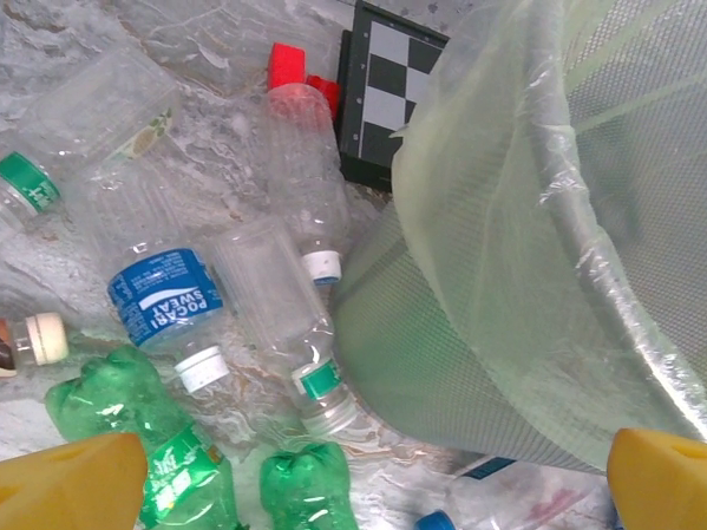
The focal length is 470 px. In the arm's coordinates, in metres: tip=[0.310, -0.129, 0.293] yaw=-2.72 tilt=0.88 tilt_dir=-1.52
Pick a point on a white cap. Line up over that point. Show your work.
White cap: at (205, 366)
Spot straight below the gripper: (224, 455)
Error right in the picture ≈ -0.022 m
Error up in the picture ≈ 0.055 m
Picture right, in the arm's axes = (cos(yaw), sin(yaw)) = (cos(-2.72), sin(-2.72)) = (-0.912, -0.409)
Picture up, in the arm's axes = (-sin(yaw), cos(yaw)) = (0.409, -0.912)
Move = error right × picture right + error up × picture up = -0.022 × (-0.912, -0.409) + 0.055 × (0.409, -0.912) = (0.043, -0.041) m
Goal = tip + move = (0.310, -0.129) + (0.043, -0.041) = (0.353, -0.170) m
Distance to move = √(0.043² + (-0.041)²) = 0.059 m
Lined up already (within 0.02 m)? 0.059 ≥ 0.02, so no
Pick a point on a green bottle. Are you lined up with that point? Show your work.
Green bottle: at (303, 484)
Spot straight below the gripper: (224, 455)
Error right in the picture ≈ 0.046 m
Error up in the picture ≈ -0.019 m
Picture right, in the arm's axes = (cos(yaw), sin(yaw)) = (cos(-2.72), sin(-2.72)) = (-0.912, -0.409)
Picture up, in the arm's axes = (-sin(yaw), cos(yaw)) = (0.409, -0.912)
Move = error right × picture right + error up × picture up = 0.046 × (-0.912, -0.409) + (-0.019) × (0.409, -0.912) = (-0.050, -0.001) m
Goal = tip + move = (0.310, -0.129) + (-0.050, -0.001) = (0.260, -0.130) m
Distance to move = √((-0.050)² + (-0.001)²) = 0.050 m
Lined up (within 0.02 m)? 0.050 ≥ 0.02, so no
